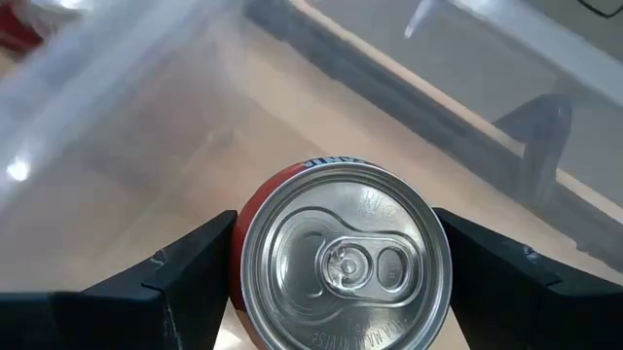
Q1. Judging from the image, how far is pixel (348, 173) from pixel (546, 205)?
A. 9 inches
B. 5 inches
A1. A

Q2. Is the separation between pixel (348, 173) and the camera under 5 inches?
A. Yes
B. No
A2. A

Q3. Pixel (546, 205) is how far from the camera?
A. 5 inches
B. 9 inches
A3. B

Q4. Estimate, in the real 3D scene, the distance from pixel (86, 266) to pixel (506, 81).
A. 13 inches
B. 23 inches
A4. A

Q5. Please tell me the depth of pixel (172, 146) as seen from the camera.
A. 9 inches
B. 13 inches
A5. A

